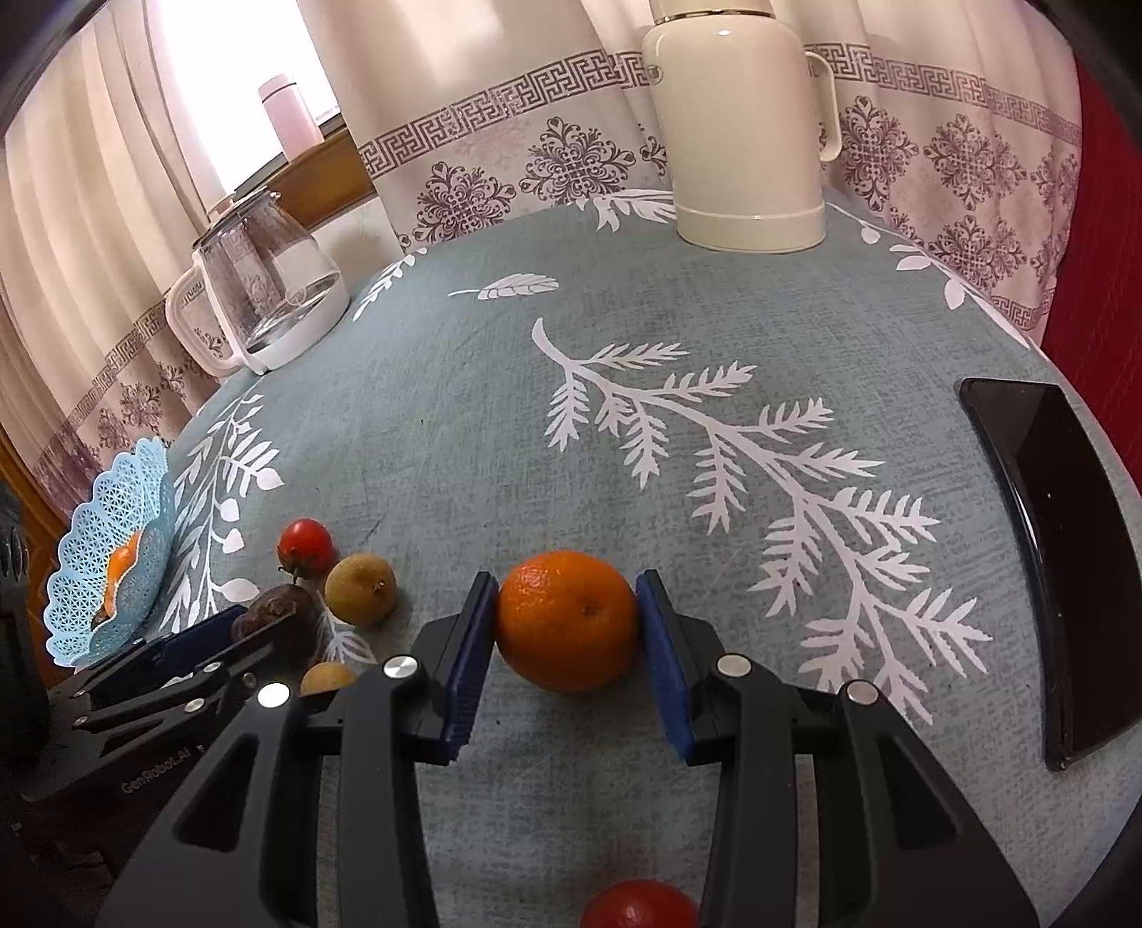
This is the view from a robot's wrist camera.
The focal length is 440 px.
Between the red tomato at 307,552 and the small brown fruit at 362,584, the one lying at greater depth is the red tomato.
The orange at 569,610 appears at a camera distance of 10.1 centimeters.
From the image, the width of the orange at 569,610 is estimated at 3.6 centimeters.
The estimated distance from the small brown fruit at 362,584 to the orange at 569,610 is 8.3 centimeters.
